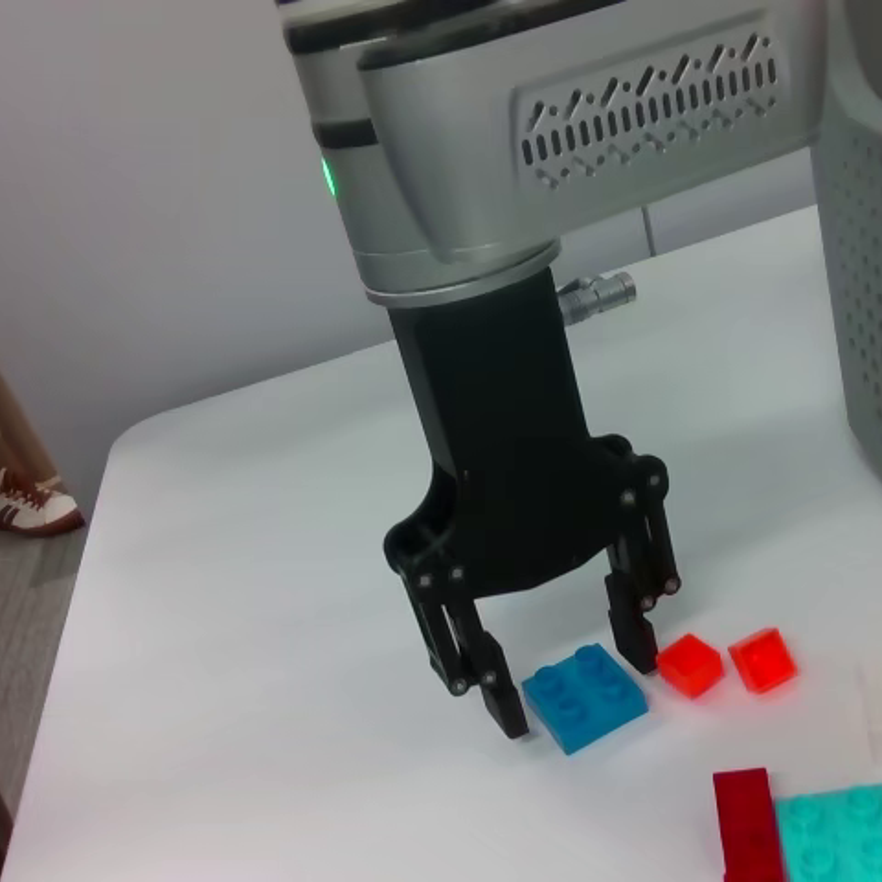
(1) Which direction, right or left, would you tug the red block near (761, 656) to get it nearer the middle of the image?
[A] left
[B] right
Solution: A
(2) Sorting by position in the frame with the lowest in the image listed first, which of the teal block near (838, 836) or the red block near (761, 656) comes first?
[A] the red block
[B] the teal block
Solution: B
